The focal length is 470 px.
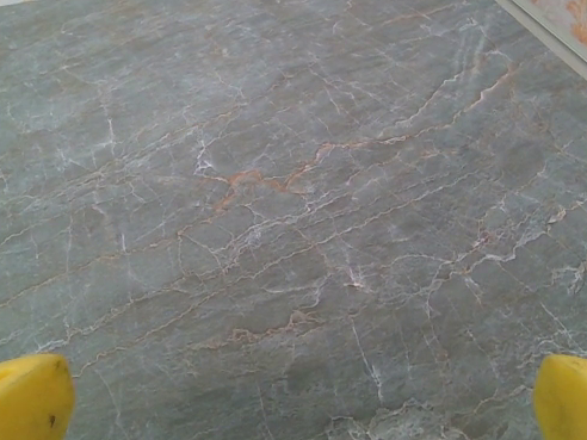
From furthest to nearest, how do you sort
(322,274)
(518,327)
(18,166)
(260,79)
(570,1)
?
(570,1) → (260,79) → (18,166) → (322,274) → (518,327)

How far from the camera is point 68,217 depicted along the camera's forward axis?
0.226 m

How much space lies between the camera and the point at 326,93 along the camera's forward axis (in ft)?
0.891

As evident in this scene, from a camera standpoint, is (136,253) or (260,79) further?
(260,79)

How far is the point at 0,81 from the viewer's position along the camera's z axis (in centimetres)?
30.8

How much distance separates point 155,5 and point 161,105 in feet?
0.441

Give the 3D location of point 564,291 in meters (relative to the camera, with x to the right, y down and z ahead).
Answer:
(0.106, 0.028, 0.180)

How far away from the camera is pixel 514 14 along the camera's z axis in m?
0.335

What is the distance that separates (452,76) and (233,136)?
13.5cm

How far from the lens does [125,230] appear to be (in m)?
0.218

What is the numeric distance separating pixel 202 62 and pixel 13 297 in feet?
0.592

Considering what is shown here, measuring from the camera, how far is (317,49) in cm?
30.1

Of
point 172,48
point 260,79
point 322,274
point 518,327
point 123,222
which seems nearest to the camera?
point 518,327

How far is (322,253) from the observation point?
0.201 metres

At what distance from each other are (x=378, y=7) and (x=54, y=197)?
0.251m

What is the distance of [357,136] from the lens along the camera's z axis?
9.68 inches

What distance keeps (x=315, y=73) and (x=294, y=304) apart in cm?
15.9

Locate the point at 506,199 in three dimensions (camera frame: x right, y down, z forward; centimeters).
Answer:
(9.7, -0.9, 21.0)

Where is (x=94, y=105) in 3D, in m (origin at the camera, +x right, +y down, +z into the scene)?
(-0.121, -0.070, 0.282)

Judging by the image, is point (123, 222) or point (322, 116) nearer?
point (123, 222)

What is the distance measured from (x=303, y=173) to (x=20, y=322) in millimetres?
139

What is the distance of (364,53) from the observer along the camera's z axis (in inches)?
11.62

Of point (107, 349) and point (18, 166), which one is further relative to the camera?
point (18, 166)
